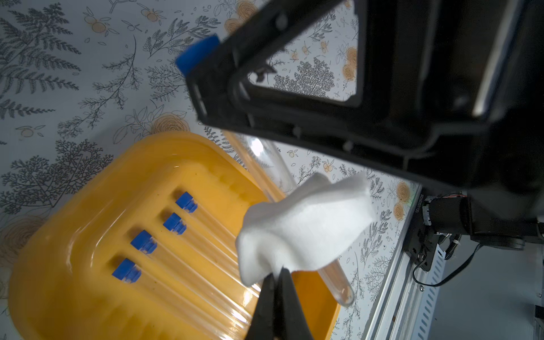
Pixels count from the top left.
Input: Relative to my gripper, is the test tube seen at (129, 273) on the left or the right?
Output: Looks like left.
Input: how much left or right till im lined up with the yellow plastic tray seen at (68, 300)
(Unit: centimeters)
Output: Roughly 15.1 centimeters to the left.
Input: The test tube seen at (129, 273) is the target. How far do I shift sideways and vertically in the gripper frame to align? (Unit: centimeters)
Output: It's 13.2 centimeters to the left and 6.9 centimeters down in the gripper's frame.
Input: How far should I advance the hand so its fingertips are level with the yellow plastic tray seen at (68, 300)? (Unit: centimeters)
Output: 2.2 centimeters ahead.
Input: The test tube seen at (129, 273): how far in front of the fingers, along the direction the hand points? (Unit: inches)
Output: I'd say 2.1 inches.
